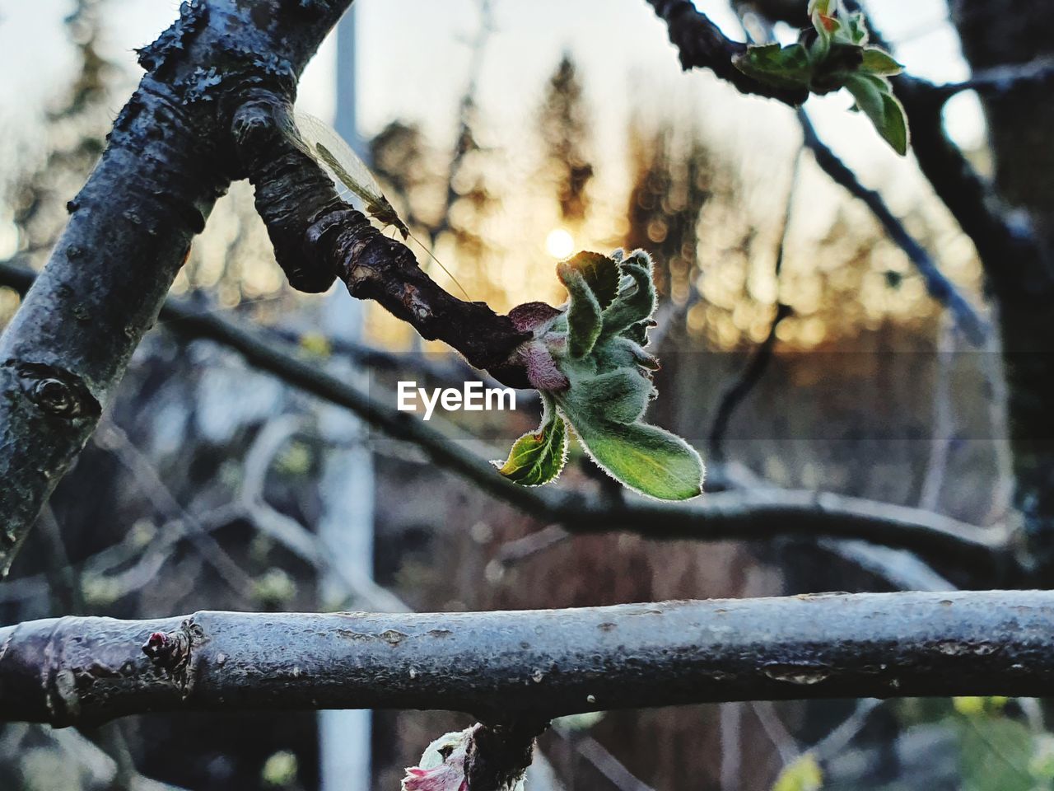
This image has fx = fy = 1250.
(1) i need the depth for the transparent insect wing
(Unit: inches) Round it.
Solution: 5 inches.
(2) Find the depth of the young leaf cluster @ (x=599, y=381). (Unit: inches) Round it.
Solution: 4 inches.
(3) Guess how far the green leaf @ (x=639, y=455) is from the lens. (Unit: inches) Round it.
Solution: 5 inches, roughly.
